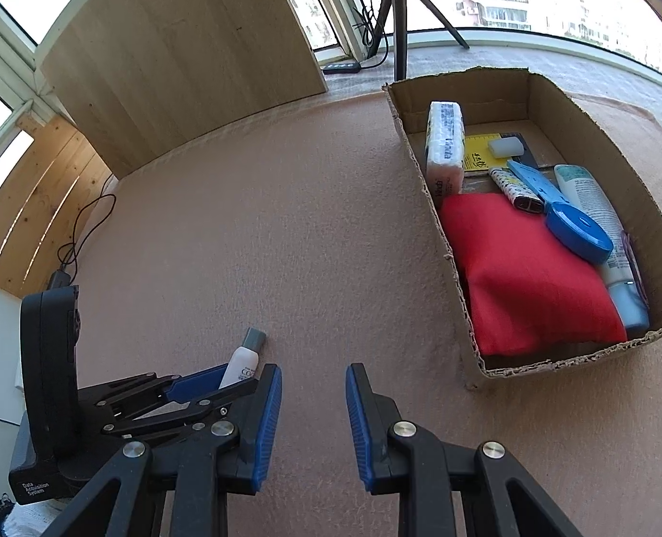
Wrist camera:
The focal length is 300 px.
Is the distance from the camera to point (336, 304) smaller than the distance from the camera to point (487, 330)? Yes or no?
no
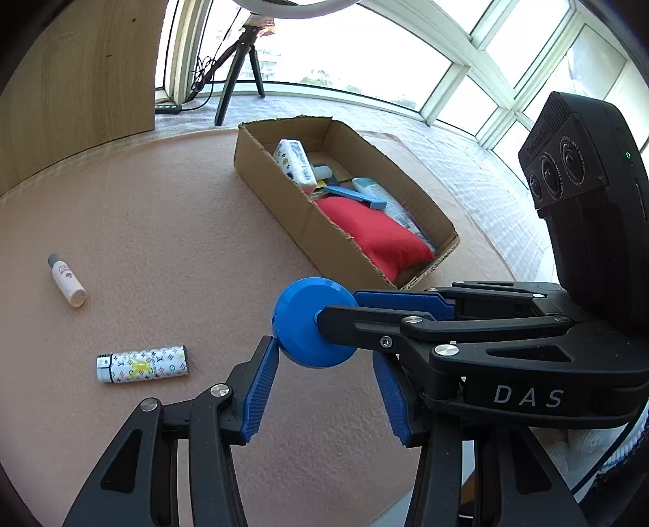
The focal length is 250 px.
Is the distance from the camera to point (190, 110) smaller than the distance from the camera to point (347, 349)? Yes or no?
no
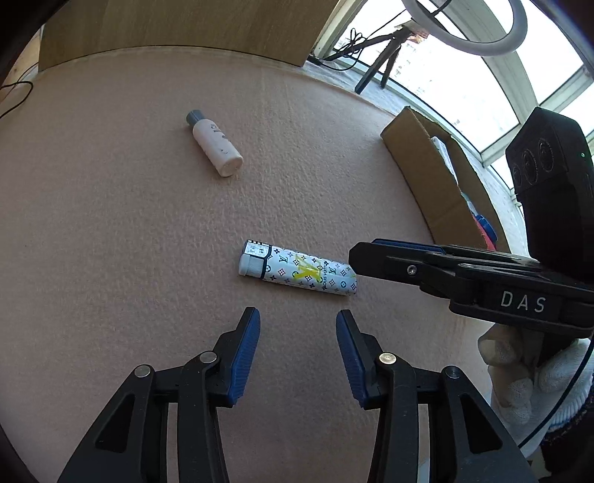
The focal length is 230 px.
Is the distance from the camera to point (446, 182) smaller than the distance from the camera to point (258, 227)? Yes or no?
no
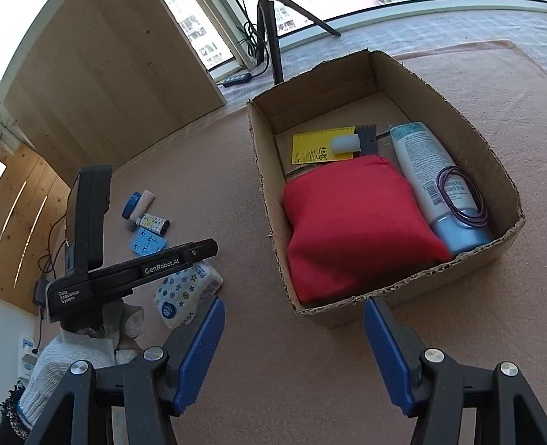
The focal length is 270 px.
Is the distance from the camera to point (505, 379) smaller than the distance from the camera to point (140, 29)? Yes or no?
yes
